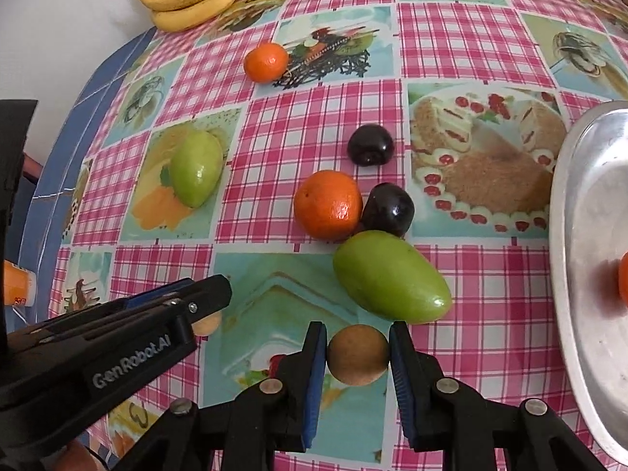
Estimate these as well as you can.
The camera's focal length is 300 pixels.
Prompt: How far would I have to move to get from the metal plate at 604,180 to the dark cherry at 370,145 in a straight line? Roughly is fine.
Response: Roughly 0.16 m

Prompt: In this image, is the dark cherry at 370,145 narrower than 0.04 m? (Y/N)
Response: Y

